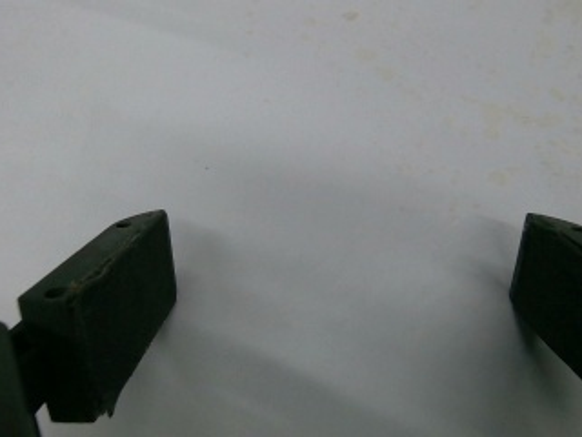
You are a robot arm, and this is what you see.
(1) Who's farther from the camera here, the surface at [6, 284] or the surface at [206, 104]?
1. the surface at [6, 284] 2. the surface at [206, 104]
Solution: 2. the surface at [206, 104]
(2) Who's farther from the camera here, the surface at [251, 348] or the surface at [133, 173]?
1. the surface at [133, 173] 2. the surface at [251, 348]
Solution: 1. the surface at [133, 173]
(3) If I'm looking through this camera, how far away is the surface at [239, 306]?
1. 0.102 metres 2. 0.072 metres
Solution: 1. 0.102 metres
(4) What's the range from the camera to the surface at [237, 279]?
1. 0.105 metres 2. 0.221 metres 3. 0.153 metres 4. 0.321 metres
Solution: 1. 0.105 metres
(5) Distance of the surface at [430, 304] from the lens?
1. 0.247 metres 2. 0.101 metres 3. 0.158 metres 4. 0.064 metres
Solution: 2. 0.101 metres
(6) Estimate, in the real 3D scene, the distance from the surface at [237, 279] to the surface at [430, 304].
1. 0.513 metres 2. 0.237 metres 3. 0.051 metres 4. 0.110 metres
Solution: 3. 0.051 metres
